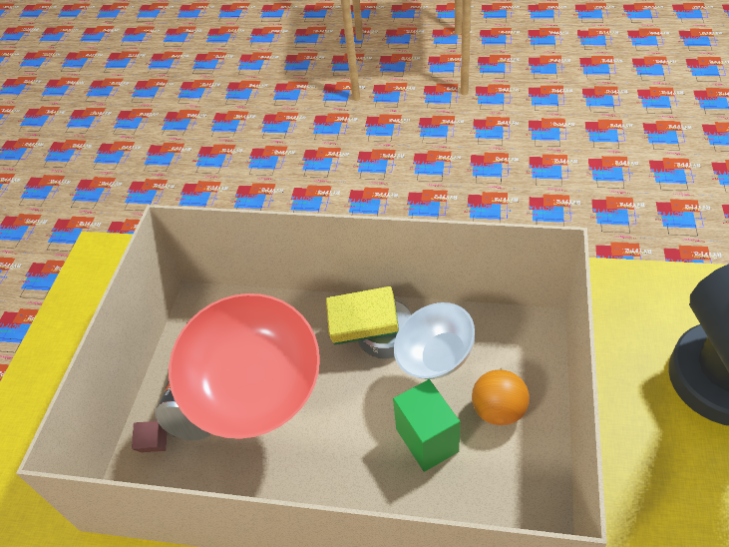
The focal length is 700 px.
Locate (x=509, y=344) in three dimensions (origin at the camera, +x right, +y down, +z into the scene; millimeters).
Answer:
(204, 101, 989)

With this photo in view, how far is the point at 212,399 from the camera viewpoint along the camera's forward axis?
2.808 feet

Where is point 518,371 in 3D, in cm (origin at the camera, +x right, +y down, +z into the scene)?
(21.0, 13.5, 96.0)

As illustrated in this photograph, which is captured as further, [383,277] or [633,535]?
[383,277]

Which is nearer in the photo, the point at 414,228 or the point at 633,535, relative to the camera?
the point at 633,535

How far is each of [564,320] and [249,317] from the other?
44.9 cm

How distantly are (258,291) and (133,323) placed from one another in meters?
0.20

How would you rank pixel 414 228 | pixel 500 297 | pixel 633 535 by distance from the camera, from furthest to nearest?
pixel 500 297 > pixel 414 228 > pixel 633 535

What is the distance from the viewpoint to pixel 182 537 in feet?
2.72

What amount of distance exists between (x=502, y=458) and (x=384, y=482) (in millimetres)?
151

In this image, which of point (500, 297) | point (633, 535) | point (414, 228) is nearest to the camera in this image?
point (633, 535)

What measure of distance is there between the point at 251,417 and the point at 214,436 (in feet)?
0.40

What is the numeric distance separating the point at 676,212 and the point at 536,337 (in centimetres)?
124.2

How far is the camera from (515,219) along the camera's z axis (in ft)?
6.72

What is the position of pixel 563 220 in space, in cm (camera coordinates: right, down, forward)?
(57.9, -15.5, 203.1)

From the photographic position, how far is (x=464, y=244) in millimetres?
948

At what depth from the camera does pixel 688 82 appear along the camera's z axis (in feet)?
7.82

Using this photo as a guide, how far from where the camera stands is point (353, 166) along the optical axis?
2257 mm

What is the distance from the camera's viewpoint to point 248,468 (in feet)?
2.97

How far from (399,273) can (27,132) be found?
2.02m

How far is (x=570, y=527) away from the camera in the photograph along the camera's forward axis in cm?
82.1

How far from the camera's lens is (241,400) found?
2.816 feet
